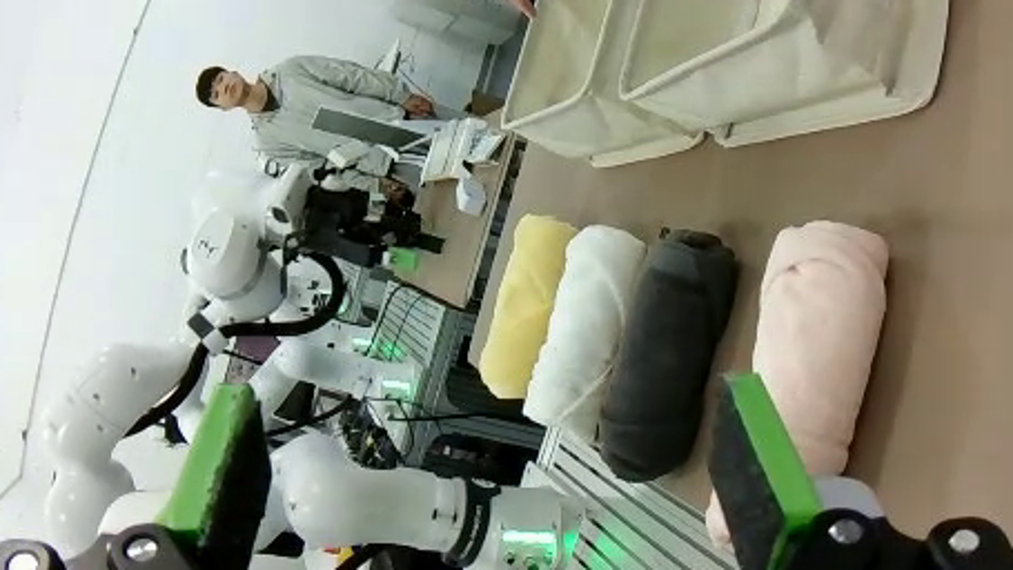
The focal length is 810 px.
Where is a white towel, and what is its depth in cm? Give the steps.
Position in the image: (571, 375)
Edges: (558, 423), (611, 227)
Apparent size = √((611 − 558)² + (423 − 227)²) = 203 px
True size ≈ 20.0 cm
Distance = focal length × true size / apparent size = 810 × 20.0 / 203 = 79.8 cm
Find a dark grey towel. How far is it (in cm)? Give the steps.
Position in the image: (684, 297)
Edges: (622, 344), (709, 368)
Apparent size = √((709 − 622)² + (368 − 344)²) = 90 px
True size ≈ 7.6 cm
Distance = focal length × true size / apparent size = 810 × 7.6 / 90 = 68.4 cm
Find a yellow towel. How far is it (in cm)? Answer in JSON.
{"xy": [539, 237], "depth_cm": 98.2}
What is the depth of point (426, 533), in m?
1.024
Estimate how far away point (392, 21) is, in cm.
474.1
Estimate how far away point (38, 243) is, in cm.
408.1
